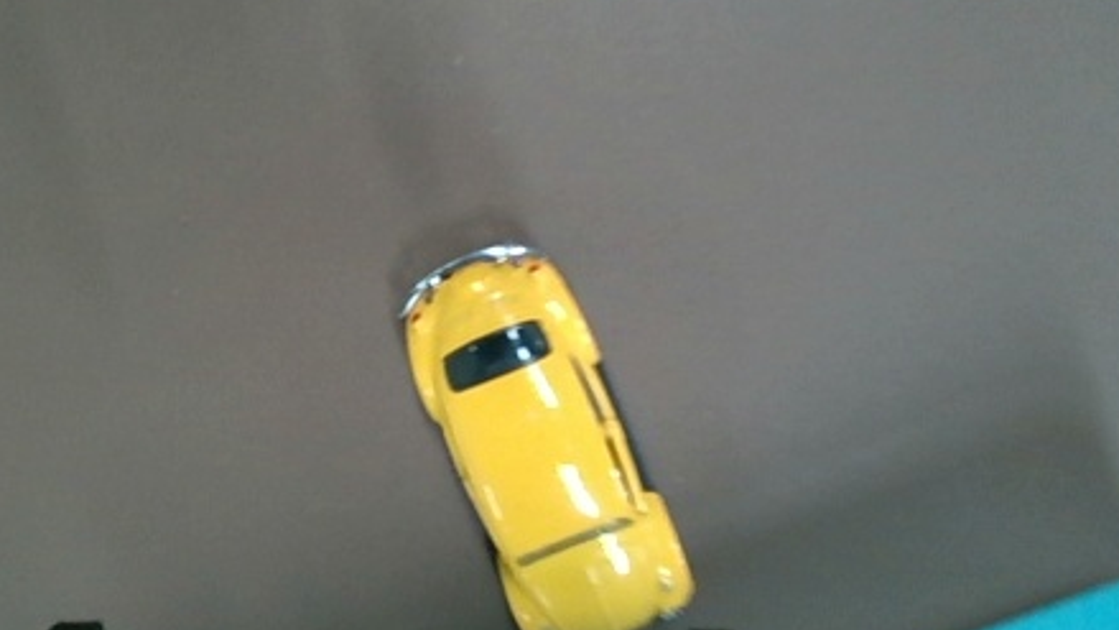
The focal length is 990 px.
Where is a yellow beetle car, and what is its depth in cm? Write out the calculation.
Pixel: (500, 340)
Edges: (463, 480), (618, 414)
Span in the image = √((618 - 463)² + (480 - 414)²) = 168 px
Actual span ≈ 4.2 cm
Depth = focal length × actual span / span in the image = 990 × 4.2 / 168 = 24.8 cm
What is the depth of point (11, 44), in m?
0.26
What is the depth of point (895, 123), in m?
0.25
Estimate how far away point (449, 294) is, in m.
0.25
